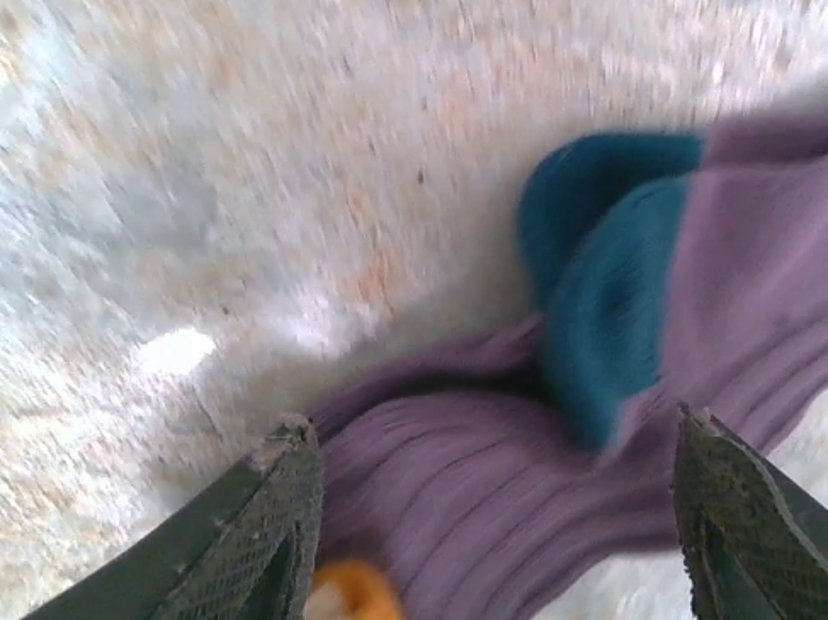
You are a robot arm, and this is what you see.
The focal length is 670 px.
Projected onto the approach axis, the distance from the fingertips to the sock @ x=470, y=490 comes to 27 mm.
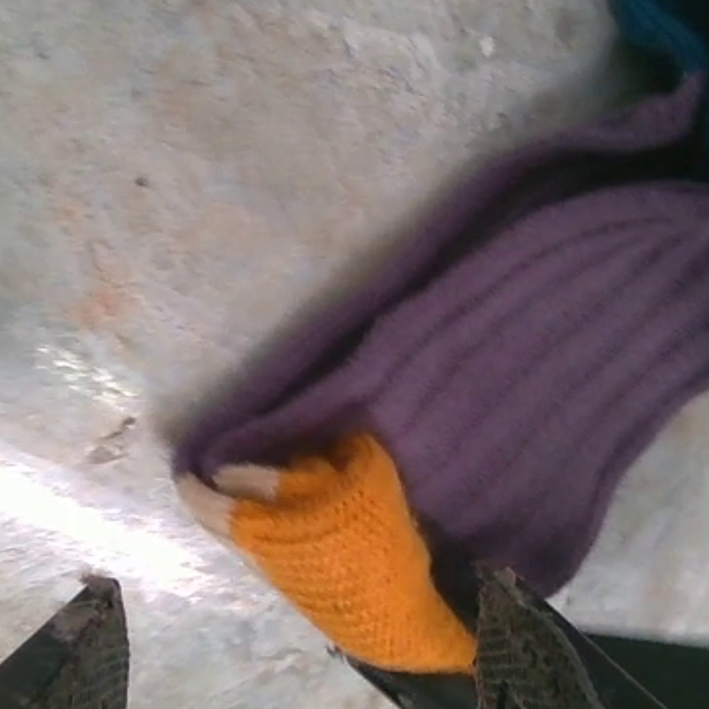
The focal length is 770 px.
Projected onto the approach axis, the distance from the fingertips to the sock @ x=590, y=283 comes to 72 mm.
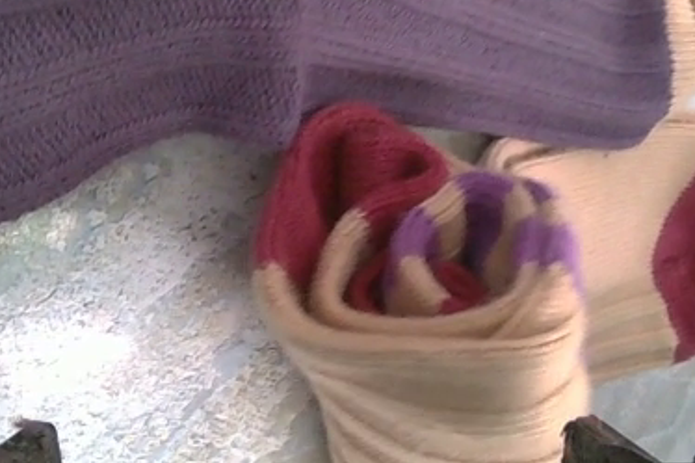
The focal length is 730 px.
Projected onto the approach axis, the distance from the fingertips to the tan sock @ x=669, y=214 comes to 120 mm.
